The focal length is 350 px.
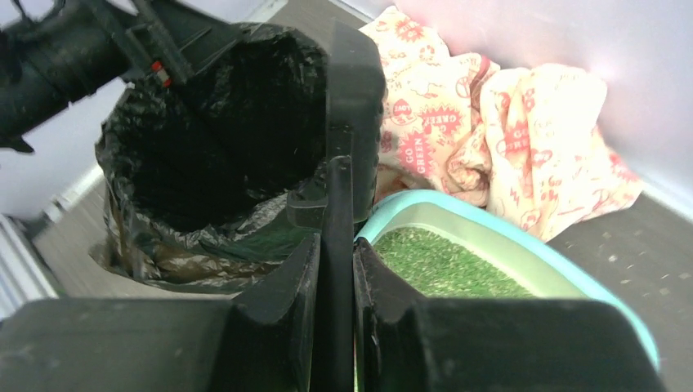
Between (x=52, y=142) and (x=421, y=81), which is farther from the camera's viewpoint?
(x=52, y=142)

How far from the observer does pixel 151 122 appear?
358mm

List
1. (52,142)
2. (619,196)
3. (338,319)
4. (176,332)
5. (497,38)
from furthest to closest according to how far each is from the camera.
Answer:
(52,142) > (497,38) > (619,196) > (338,319) > (176,332)

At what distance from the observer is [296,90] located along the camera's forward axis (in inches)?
14.63

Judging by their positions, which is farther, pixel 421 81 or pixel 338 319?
pixel 421 81

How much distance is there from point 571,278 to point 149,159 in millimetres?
419

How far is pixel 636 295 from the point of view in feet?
1.47

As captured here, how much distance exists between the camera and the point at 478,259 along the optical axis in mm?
481

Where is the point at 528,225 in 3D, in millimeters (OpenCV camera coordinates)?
(227, 30, 429)

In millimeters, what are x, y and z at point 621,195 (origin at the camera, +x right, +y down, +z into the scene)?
(358, -7, 448)

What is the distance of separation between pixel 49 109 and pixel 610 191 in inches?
23.18

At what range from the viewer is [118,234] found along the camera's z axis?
1.130 ft

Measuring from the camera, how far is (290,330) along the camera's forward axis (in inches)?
2.49

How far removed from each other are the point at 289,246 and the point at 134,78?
20.1 cm

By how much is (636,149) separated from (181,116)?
583 millimetres

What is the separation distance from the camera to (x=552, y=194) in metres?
0.42

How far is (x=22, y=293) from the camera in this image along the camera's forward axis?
590mm

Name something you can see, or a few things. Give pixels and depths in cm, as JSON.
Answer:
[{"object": "yellow patterned cloth", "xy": [507, 122], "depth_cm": 45.2}]
